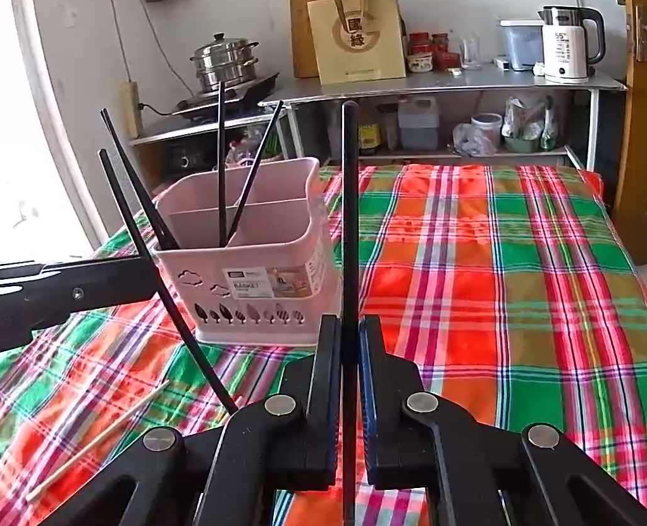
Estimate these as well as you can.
estimated depth of the spot at pixel (x=561, y=281) (cm): 33.1
the spot at pixel (x=50, y=422) depth from viewpoint (cm): 30.0
depth reading for the spot at pixel (x=275, y=19) (cm): 143.6
distance from the spot at pixel (x=570, y=504) to the spot at pixel (x=561, y=281) (cm): 34.3
